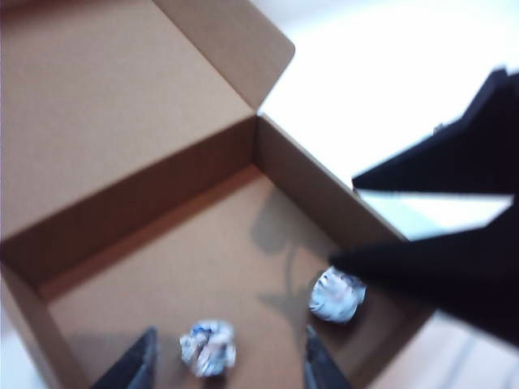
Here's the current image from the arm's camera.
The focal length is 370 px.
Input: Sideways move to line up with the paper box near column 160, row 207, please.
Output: The lateral shift required before the jaws line up with the paper box near column 160, row 207 is 7.6 cm left.
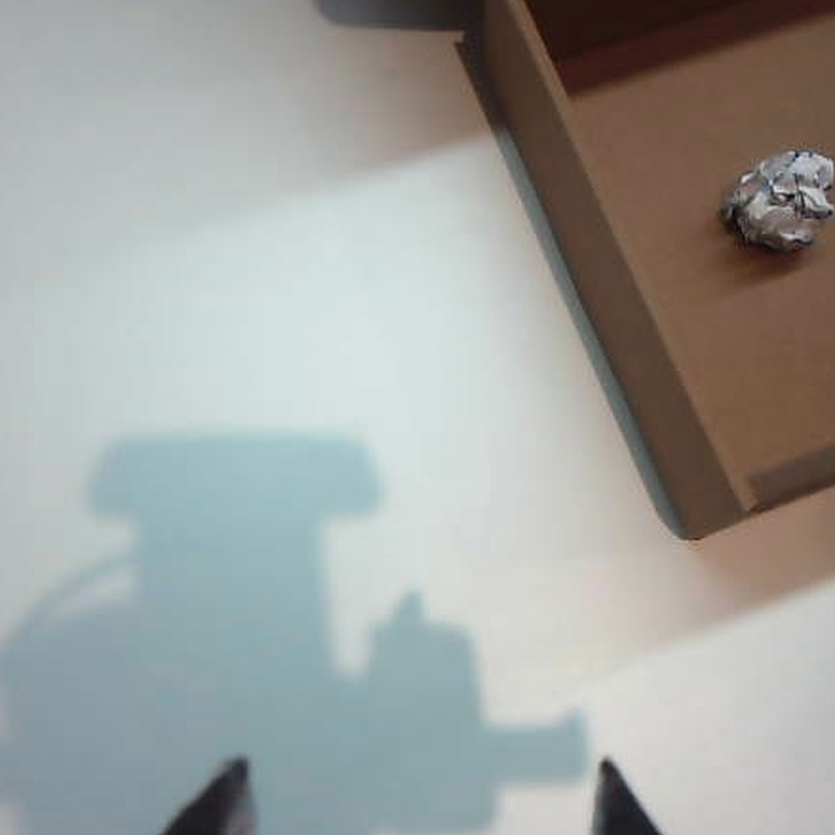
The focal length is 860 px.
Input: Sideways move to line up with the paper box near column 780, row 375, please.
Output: The lateral shift required before the jaws line up with the paper box near column 780, row 375 is 10.3 cm right.
